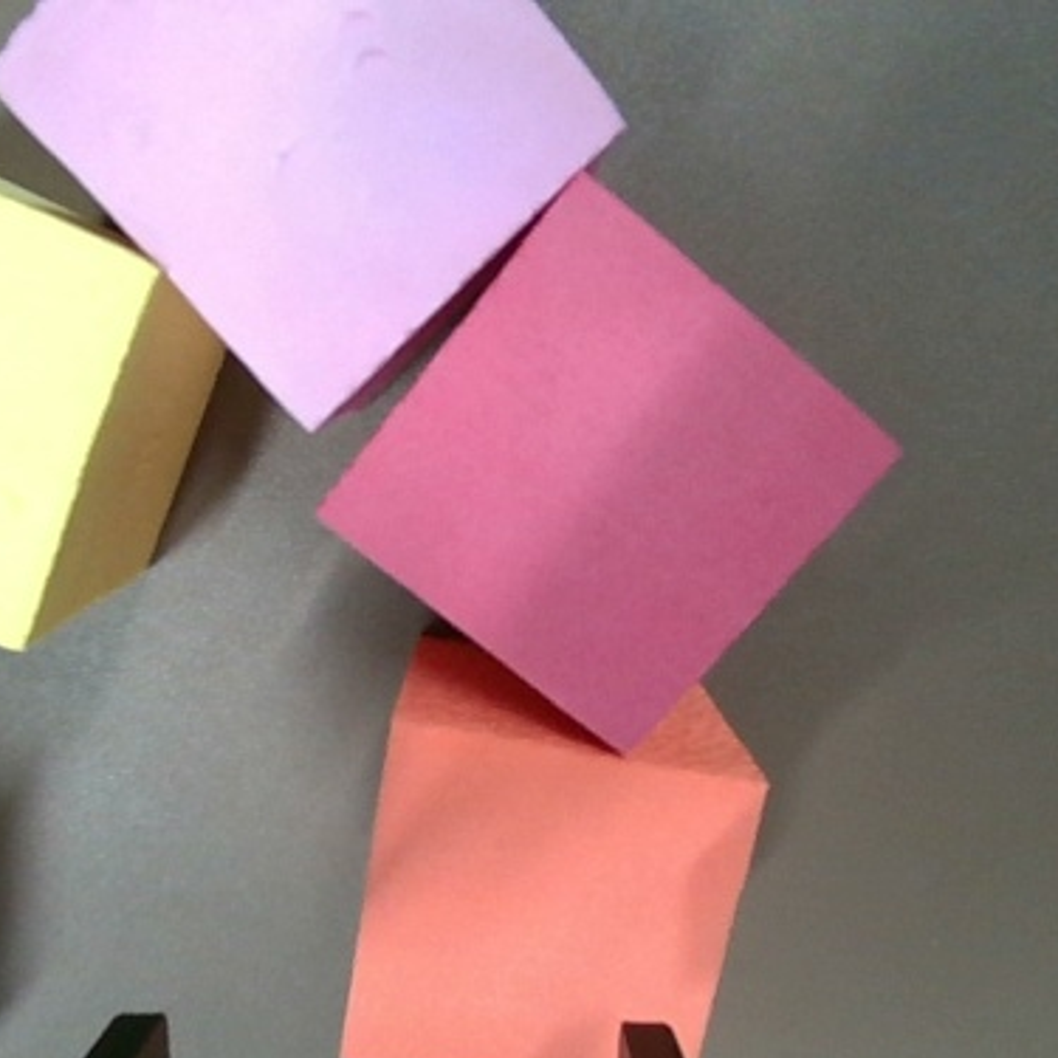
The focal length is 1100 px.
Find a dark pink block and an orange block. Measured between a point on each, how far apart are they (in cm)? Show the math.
Dark pink block: pixel (607, 466), depth ~ 15.5 cm
Orange block: pixel (543, 898), depth ~ 17.5 cm
Offset across the image ~ 6.5 cm
Depth offset = 17.5 - 15.5 = 2.0 cm
Total distance = sqrt(offset across the image**2 + depth offset**2) = sqrt(6.5**2 + 2.0**2) = 6.8 cm
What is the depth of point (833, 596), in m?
0.22
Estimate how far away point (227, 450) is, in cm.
21.5
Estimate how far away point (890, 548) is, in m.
0.22
